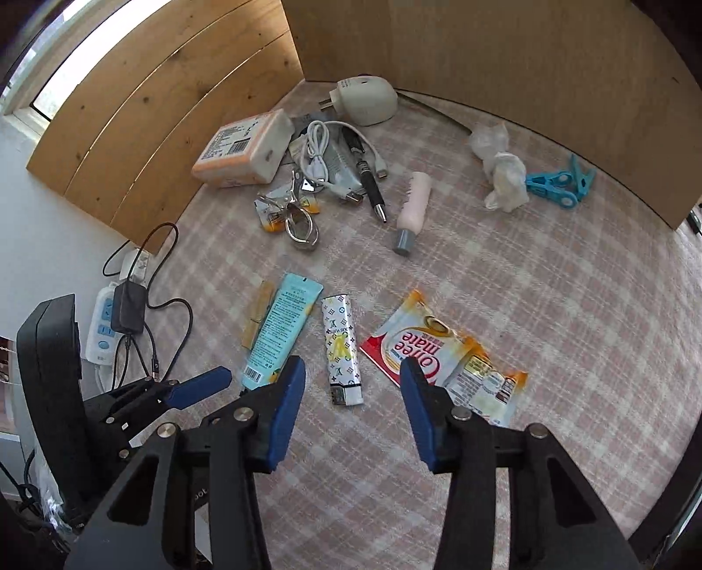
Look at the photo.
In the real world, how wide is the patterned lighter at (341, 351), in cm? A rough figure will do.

Around 2 cm across.

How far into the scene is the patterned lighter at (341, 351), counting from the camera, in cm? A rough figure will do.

Around 19 cm.

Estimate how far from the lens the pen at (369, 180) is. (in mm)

I'd say 222 mm.

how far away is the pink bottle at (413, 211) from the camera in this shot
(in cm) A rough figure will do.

Its depth is about 19 cm.

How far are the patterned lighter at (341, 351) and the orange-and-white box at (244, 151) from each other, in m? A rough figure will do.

About 0.21 m apart.

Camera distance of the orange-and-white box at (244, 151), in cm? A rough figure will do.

Close to 23 cm.

